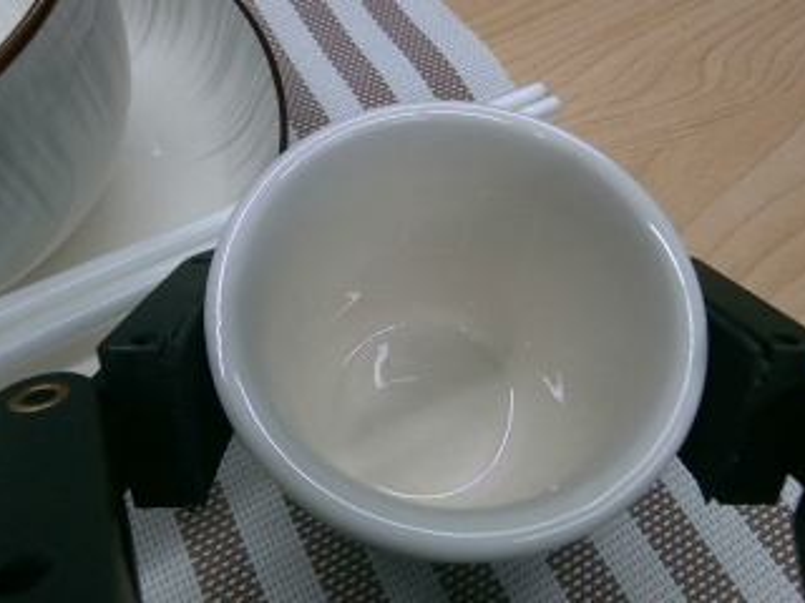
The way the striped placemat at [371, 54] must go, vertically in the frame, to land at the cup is down.
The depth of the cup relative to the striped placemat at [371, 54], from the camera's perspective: closer.
